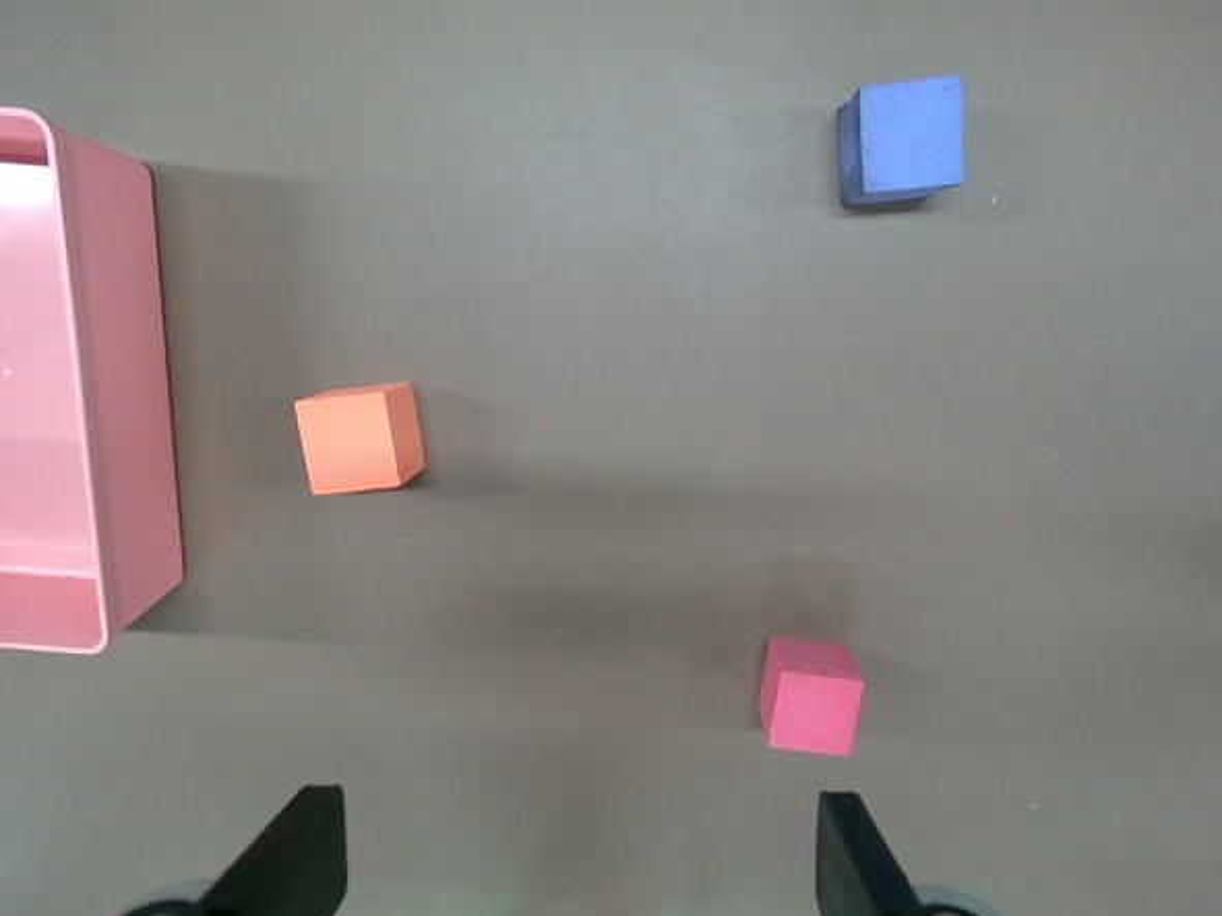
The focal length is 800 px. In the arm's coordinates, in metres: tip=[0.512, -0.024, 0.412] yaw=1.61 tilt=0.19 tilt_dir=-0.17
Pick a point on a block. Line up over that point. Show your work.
Block: at (902, 129)
Where the gripper would land: (643, 431)
Gap right in the image ≈ 0.153 m
Gap up in the image ≈ 0.185 m
Image right, in the arm's axes = (cos(yaw), sin(yaw)) = (cos(1.61), sin(1.61)) = (-0.039, 0.999)
Image up, in the arm's axes = (-sin(yaw), cos(yaw)) = (-0.999, -0.039)
Move = gap right * image right + gap up * image up = 0.153 * (-0.039, 0.999) + 0.185 * (-0.999, -0.039) = (-0.191, 0.146) m
New position = tip + move = (0.512, -0.024) + (-0.191, 0.146) = (0.321, 0.122) m
Length of the move = sqrt((-0.191)^2 + 0.146^2) = 0.240 m
Lined up already (within 0.02 m)? 0.240 >= 0.02, so no
